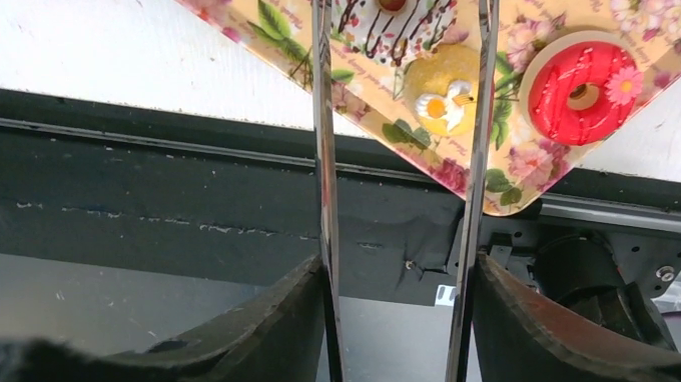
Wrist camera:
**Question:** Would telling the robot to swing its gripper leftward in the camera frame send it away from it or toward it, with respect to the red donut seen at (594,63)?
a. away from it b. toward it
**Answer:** a.

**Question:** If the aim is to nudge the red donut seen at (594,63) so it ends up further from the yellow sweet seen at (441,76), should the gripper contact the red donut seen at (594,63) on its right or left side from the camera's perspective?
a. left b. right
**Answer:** a.

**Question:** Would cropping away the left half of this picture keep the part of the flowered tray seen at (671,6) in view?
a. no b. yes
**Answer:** b.

